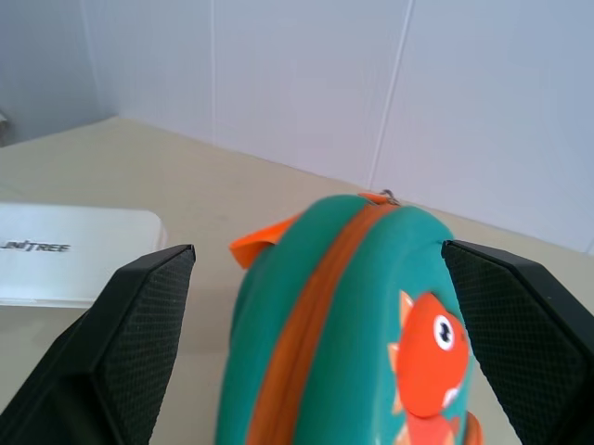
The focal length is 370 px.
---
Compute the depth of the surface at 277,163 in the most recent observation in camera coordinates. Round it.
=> Somewhere near 25 inches.
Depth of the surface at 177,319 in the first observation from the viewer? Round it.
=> About 4 inches from the camera.
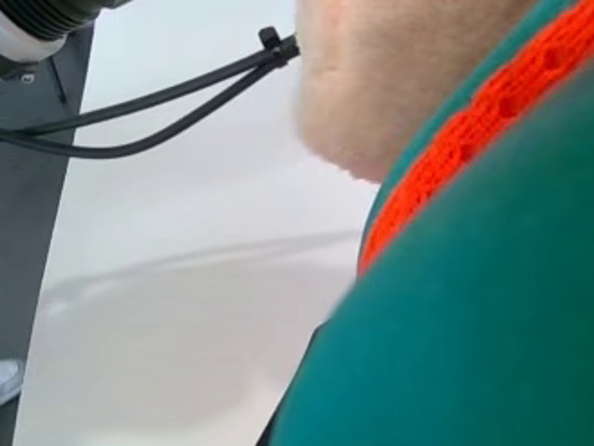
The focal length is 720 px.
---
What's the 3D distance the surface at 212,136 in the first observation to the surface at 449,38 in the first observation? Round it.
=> Somewhere around 16 inches.
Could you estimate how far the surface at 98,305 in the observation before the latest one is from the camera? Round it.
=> I'd say 3 inches.
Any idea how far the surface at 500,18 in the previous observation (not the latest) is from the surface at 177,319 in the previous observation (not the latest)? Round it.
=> Best guess: 19 inches.
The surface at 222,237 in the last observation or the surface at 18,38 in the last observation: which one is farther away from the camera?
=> That would be the surface at 222,237 in the last observation.
